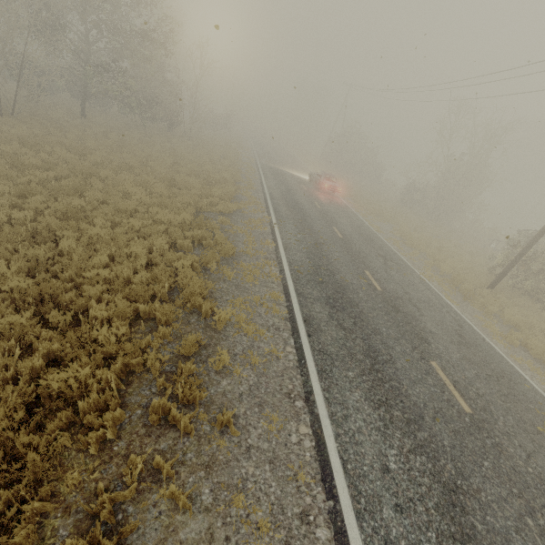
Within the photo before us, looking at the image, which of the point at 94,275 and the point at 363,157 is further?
the point at 363,157

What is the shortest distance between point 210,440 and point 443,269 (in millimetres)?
15170

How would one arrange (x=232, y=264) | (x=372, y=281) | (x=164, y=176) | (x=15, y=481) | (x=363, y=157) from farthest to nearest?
1. (x=363, y=157)
2. (x=164, y=176)
3. (x=372, y=281)
4. (x=232, y=264)
5. (x=15, y=481)

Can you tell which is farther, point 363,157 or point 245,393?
point 363,157

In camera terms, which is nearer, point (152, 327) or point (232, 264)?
point (152, 327)

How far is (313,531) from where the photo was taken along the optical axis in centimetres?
405

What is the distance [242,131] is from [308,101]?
2215 centimetres

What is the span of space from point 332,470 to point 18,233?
902cm

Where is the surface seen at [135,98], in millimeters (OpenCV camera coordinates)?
(-10700, -13551, 22445)

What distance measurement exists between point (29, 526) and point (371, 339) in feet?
23.8

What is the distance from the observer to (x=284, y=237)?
13020 mm

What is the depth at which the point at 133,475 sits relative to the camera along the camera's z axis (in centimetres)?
384

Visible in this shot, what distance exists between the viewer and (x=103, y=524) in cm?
351

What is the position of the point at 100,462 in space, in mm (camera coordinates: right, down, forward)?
(-2376, 2626, 4052)

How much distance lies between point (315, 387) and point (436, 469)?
2.43 m

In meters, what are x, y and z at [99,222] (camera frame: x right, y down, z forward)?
(-5.39, -1.57, 9.04)

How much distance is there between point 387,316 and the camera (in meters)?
9.37

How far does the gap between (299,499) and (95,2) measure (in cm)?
2385

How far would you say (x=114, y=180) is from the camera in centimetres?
1286

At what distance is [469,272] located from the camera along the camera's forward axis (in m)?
17.7

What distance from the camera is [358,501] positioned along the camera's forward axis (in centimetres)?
440

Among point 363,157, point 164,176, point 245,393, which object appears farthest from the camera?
point 363,157

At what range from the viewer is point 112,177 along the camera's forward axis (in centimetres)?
1305
